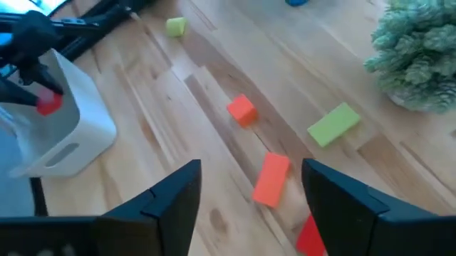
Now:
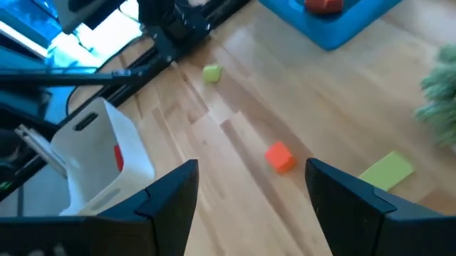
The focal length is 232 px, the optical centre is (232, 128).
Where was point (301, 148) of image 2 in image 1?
[262, 100]
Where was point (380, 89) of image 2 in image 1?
[339, 45]
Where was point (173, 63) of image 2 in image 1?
[133, 15]
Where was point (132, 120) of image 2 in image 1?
[90, 75]
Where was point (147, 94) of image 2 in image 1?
[105, 48]
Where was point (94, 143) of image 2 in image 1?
hidden
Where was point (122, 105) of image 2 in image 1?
[78, 59]
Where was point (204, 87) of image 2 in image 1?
[168, 41]
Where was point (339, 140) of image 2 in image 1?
[298, 93]
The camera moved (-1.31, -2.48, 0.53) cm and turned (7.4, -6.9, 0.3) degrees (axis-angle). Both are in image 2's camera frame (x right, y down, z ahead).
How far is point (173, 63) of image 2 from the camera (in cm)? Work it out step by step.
Match in image 1: (133, 15)
Lens distortion: small
With the camera's turn undone = (133, 15) rotated by (-7.4, 6.9, -0.3) degrees = (168, 54)
Shift in y = 54 - 63 = -9 px, too small to triangulate
Estimated depth ≈ 52.4 cm
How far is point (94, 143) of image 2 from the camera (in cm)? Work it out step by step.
Match in image 1: hidden, so can't triangulate
Estimated depth ≈ 48.1 cm
